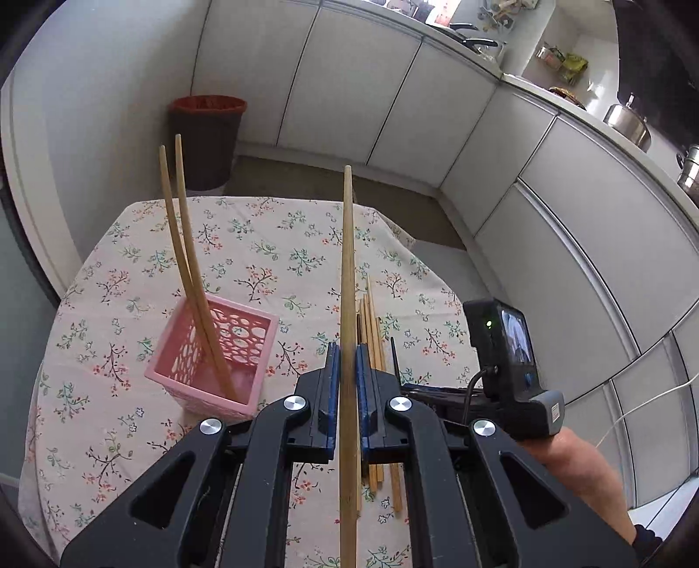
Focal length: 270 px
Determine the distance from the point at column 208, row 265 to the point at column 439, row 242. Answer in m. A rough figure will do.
0.93 meters.
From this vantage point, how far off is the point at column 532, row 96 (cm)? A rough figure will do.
64 centimeters.
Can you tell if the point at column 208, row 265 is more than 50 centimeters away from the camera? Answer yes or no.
No.
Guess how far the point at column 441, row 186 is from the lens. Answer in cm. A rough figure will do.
124 centimeters.
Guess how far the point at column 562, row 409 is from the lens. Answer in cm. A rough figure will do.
14 centimeters.
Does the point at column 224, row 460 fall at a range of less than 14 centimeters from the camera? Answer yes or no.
Yes.
